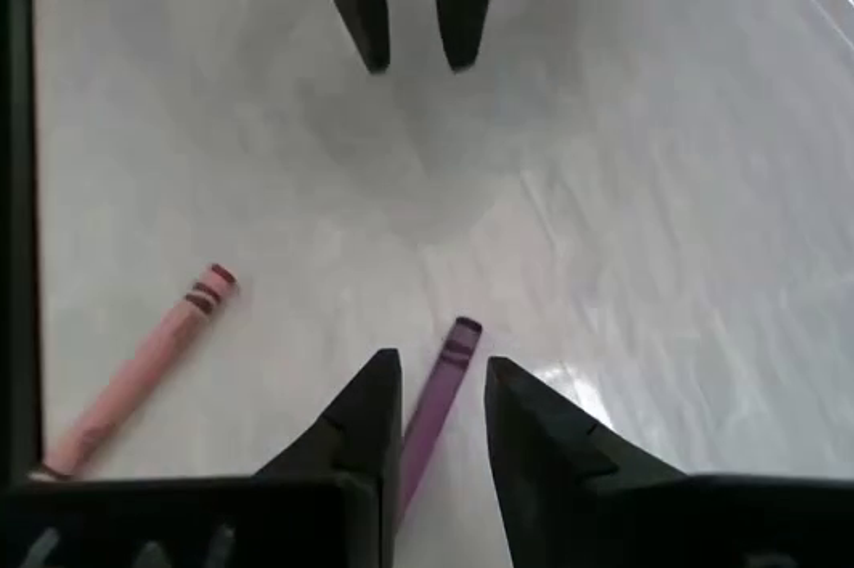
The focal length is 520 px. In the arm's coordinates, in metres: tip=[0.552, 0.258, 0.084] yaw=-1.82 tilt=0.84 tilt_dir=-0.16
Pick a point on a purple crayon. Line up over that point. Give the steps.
Purple crayon: at (447, 379)
Spot straight below the gripper: (447, 444)
Offset right in the picture ≈ 0.001 m
Offset up in the picture ≈ 0.020 m
Picture right, in the arm's axes = (cos(yaw), sin(yaw)) = (cos(-1.82), sin(-1.82)) = (-0.247, -0.969)
Picture up, in the arm's axes = (-sin(yaw), cos(yaw)) = (0.969, -0.247)
Move = offset right · picture right + offset up · picture up = 0.001 · (-0.247, -0.969) + 0.020 · (0.969, -0.247) = (0.019, -0.006) m
Goal = tip + move = (0.552, 0.258) + (0.019, -0.006) = (0.571, 0.252) m
Distance to move = √(0.019² + (-0.006)²) = 0.01992 m
Lined up to begin with (within 0.02 m)? 0.01992 < 0.02, so yes
